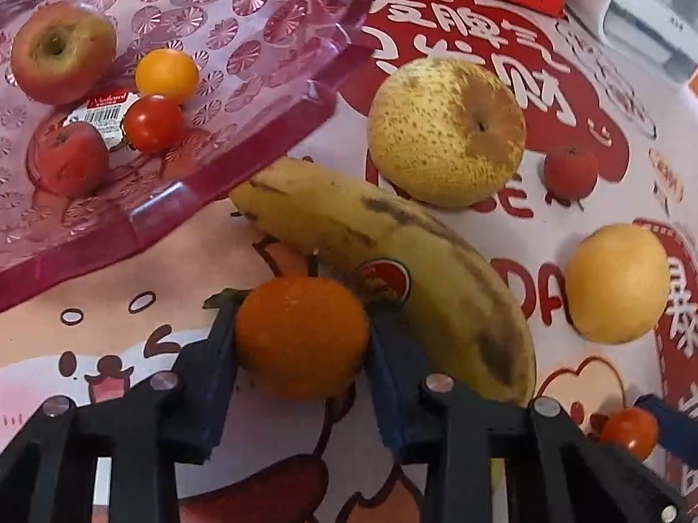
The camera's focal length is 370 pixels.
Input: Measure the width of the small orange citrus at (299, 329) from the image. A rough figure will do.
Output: 4 cm.
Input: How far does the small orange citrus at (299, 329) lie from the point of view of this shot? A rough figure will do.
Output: 9 cm.
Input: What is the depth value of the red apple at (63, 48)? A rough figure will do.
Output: 15 cm.
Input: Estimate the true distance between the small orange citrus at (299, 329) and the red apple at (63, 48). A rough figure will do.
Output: 19 cm.
